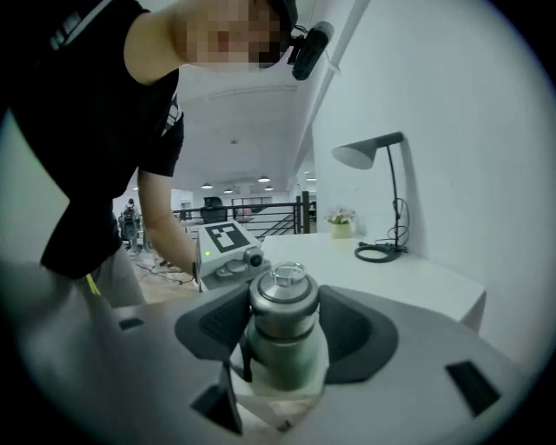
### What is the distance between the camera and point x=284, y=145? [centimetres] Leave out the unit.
409.3

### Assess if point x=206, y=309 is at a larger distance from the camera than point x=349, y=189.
no

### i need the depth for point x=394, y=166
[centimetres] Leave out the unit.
43.4

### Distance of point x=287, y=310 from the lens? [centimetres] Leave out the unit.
7.9

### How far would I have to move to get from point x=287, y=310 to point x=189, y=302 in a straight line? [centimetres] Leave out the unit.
6.4

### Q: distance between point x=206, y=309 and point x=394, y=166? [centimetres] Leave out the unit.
71.2

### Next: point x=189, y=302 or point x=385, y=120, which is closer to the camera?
point x=189, y=302

